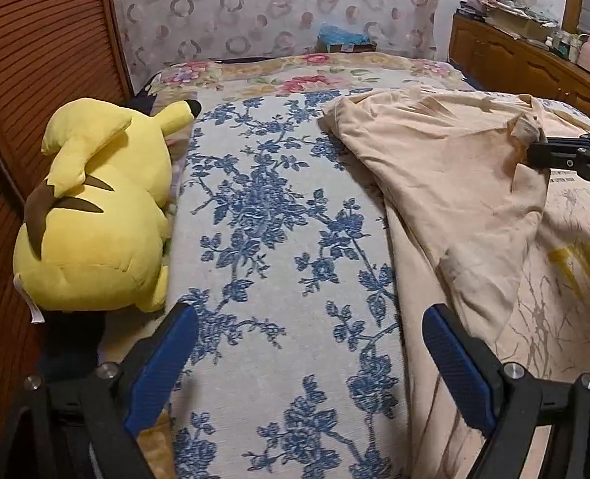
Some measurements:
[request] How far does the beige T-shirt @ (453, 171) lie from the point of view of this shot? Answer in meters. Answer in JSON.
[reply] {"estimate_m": 0.222}
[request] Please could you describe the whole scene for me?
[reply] The photo shows a bedroom with a flat surface covered in floral fabric, where a garment lies partly folded over on the right and a plush toy rests on the left. Dark gripper jaws with blue pads reach in from the bottom, and part of another dark gripper is visible at the right edge. Behind them are a patterned wall or curtain and a wooden cabinet with items on top.
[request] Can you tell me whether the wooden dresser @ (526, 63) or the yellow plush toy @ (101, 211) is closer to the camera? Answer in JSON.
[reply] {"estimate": "yellow plush toy"}
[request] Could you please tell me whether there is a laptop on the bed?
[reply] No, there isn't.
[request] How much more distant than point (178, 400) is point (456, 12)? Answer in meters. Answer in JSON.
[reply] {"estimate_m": 1.394}
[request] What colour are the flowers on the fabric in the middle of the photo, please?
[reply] They are blue.
